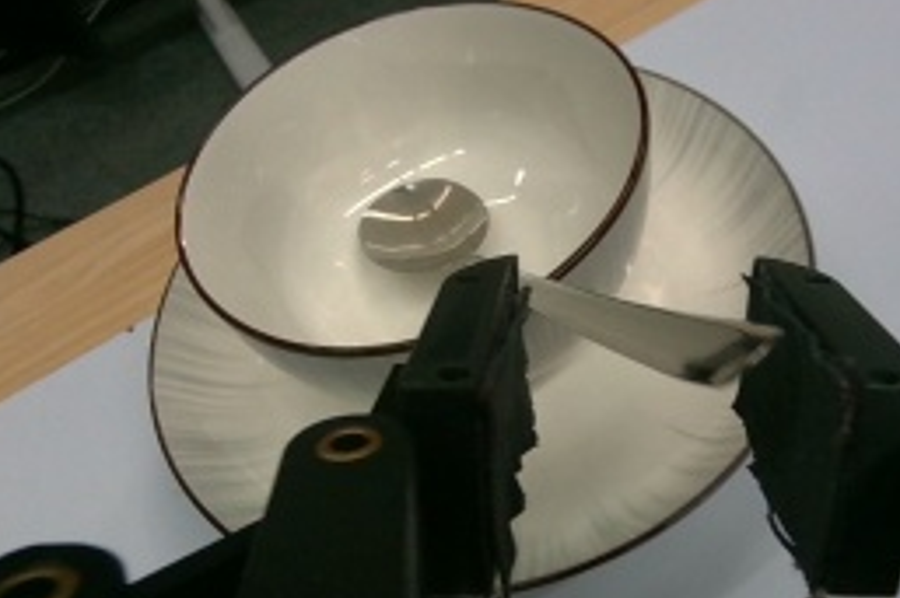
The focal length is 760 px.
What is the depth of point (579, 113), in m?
0.204
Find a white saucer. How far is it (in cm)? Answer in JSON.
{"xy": [639, 449], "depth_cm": 19.6}
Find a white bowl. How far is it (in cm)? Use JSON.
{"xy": [478, 96], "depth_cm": 22.1}
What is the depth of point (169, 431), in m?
0.192
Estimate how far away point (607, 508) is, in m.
0.181
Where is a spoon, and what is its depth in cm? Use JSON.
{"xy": [421, 225], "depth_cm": 21.8}
